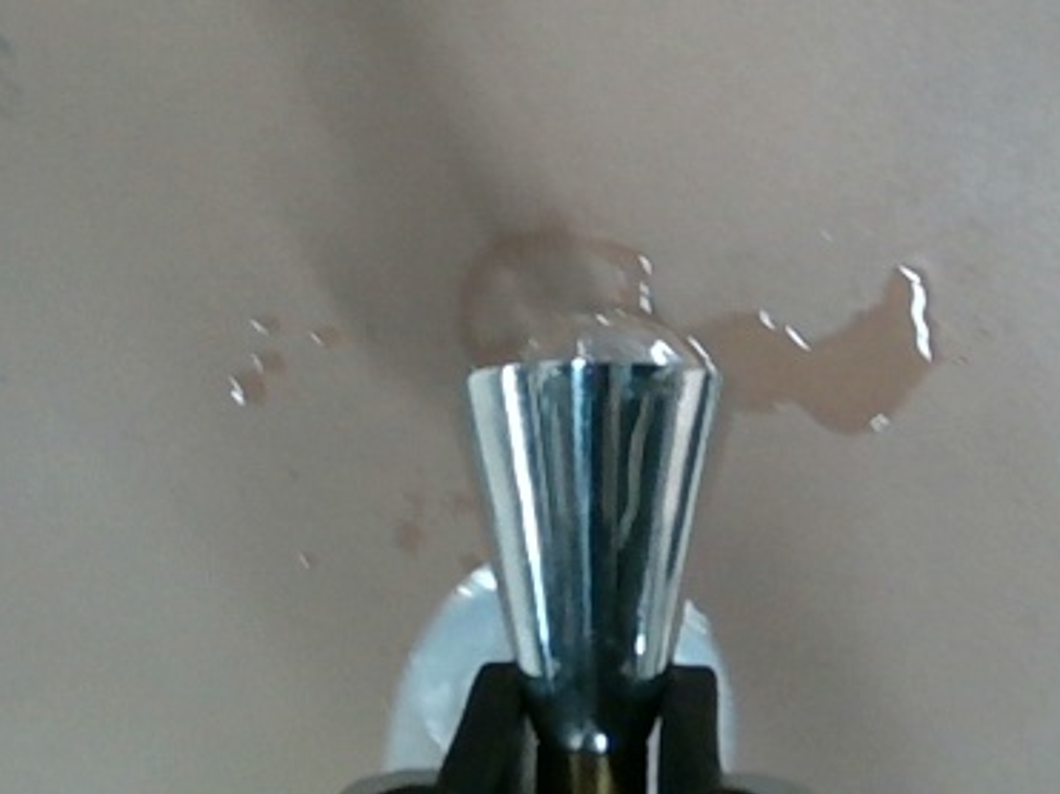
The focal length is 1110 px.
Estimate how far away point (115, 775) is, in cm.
47.9
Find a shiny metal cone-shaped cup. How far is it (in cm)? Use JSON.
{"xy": [587, 444], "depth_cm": 13.6}
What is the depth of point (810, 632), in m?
0.425
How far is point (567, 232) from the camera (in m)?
0.346
